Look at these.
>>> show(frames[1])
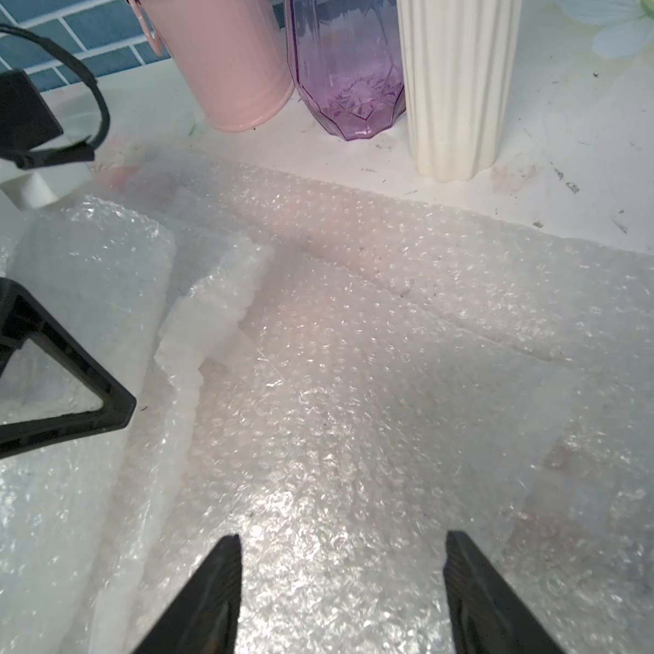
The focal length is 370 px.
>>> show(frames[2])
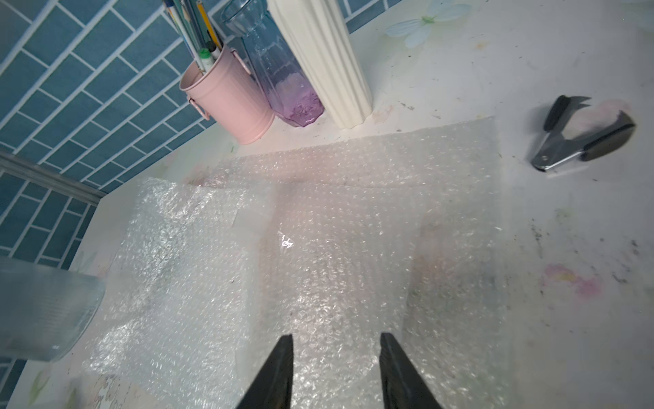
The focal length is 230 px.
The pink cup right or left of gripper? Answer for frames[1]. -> left
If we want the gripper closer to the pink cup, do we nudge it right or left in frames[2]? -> left
